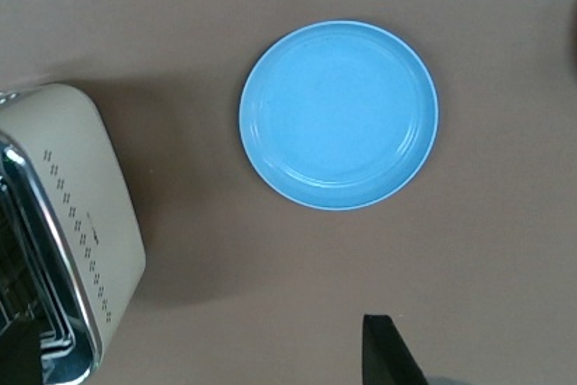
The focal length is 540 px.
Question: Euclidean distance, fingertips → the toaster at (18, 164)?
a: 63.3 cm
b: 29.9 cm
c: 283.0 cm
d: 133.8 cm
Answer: b

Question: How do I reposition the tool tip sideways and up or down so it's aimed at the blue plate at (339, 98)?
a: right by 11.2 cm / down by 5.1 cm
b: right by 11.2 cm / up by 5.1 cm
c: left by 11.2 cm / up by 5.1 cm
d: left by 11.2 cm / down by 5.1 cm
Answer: b

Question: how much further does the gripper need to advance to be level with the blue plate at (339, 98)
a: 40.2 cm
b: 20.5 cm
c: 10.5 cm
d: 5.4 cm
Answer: a

